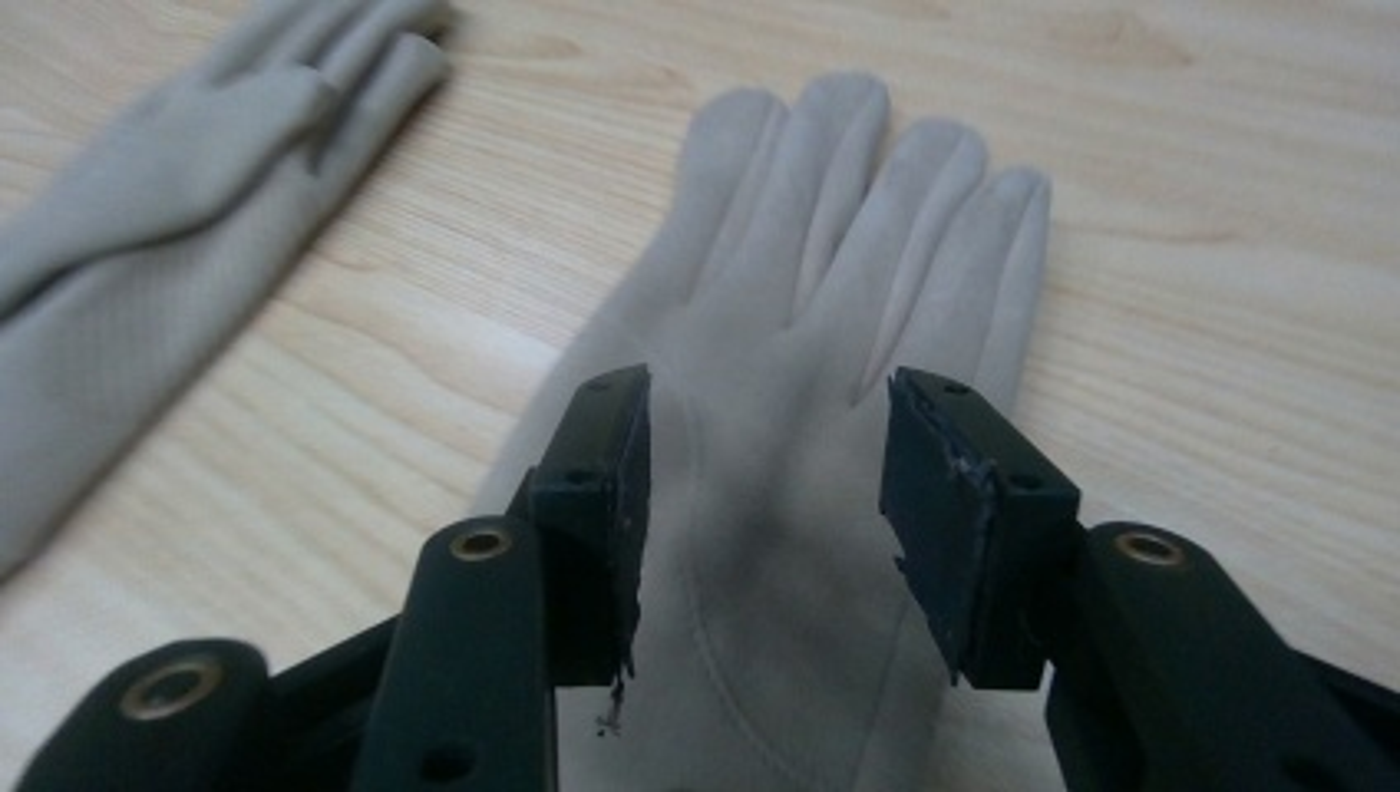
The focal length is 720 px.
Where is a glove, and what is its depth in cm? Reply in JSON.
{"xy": [146, 252], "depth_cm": 16.5}
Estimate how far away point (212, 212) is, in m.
0.172
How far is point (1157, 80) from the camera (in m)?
0.194
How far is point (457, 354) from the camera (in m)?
0.165
